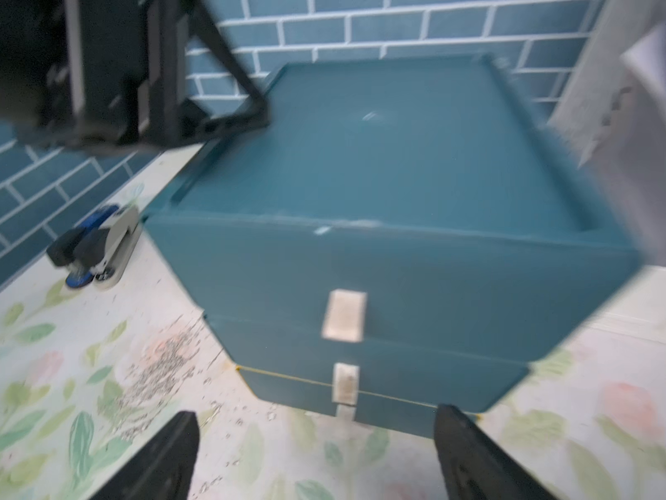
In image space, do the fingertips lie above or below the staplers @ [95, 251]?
Below

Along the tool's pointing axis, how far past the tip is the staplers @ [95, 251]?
29.1 centimetres

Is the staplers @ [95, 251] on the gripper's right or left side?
Left

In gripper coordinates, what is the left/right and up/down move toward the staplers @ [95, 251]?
Left: 29.9 centimetres, down: 8.2 centimetres

